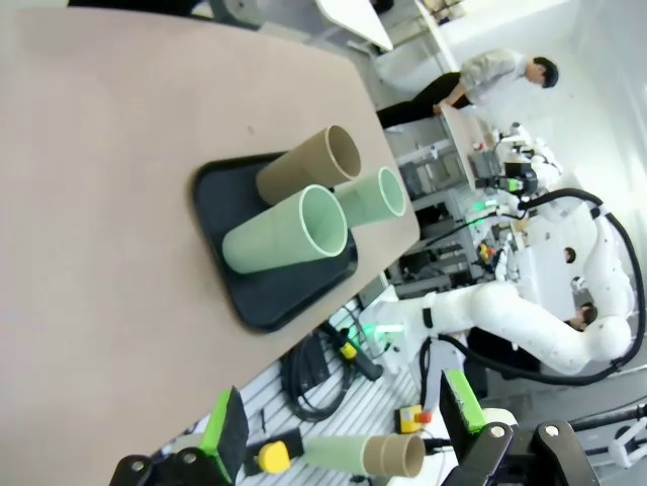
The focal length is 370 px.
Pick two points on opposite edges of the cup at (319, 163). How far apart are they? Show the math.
Physical span ≈ 17.0 cm
Edge pixels: (259, 194), (355, 146)
Apparent span = √((355 − 259)² + (194 − 146)²) = 107 px
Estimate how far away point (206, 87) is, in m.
0.545
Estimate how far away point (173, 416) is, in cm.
37.7
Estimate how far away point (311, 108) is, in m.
0.782
